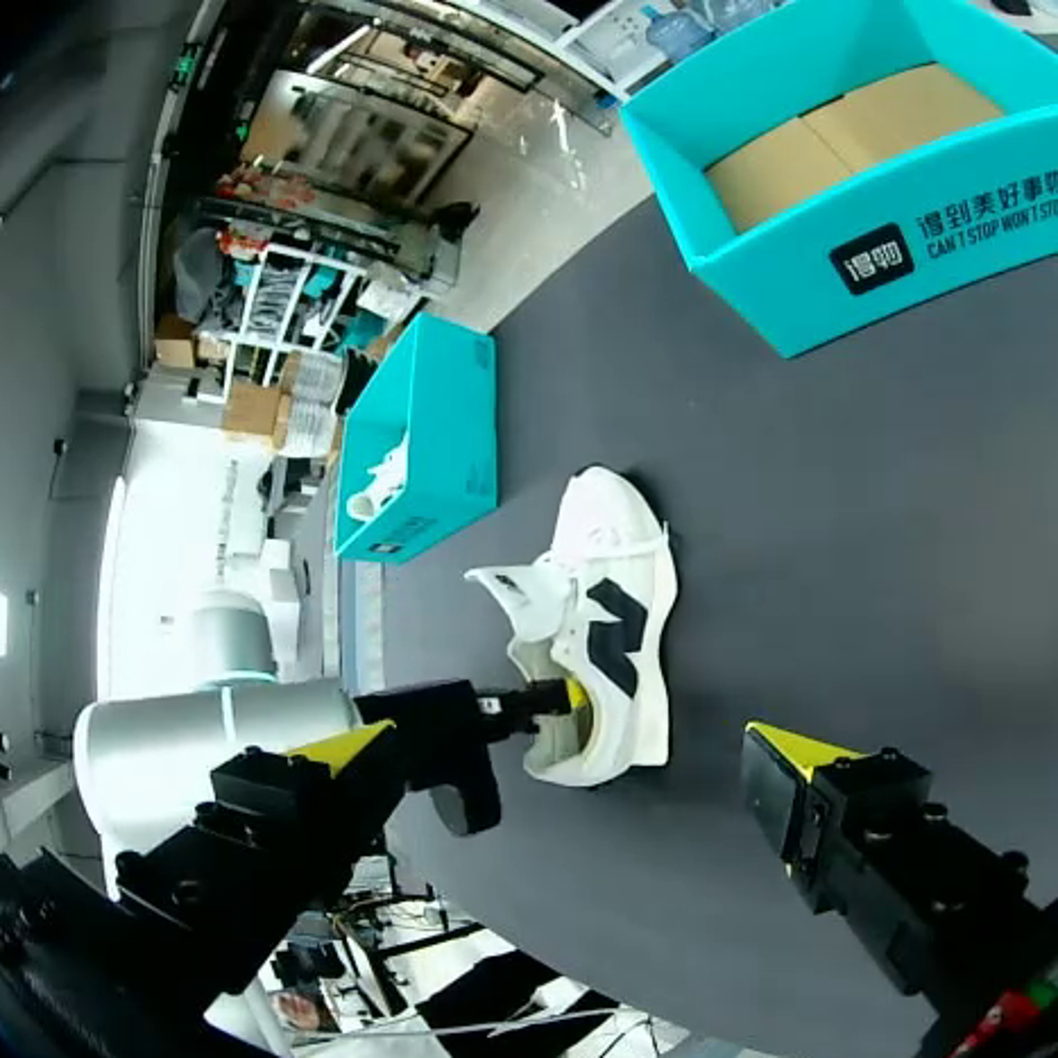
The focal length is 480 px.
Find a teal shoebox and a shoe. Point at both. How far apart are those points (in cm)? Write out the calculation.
Teal shoebox: pixel (886, 214), depth ≈ 18.1 cm
Shoe: pixel (590, 606), depth ≈ 39.5 cm
Difference in the image plane ≈ 30.0 cm
Depth difference = 39.5 − 18.1 = 21.4 cm
Straight-line distance = √(difference in the image plane² + depth difference²) = √(30.0² + 21.4²) = 36.9 cm
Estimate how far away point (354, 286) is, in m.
2.94
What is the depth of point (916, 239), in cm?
19.3
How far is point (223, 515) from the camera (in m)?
3.42
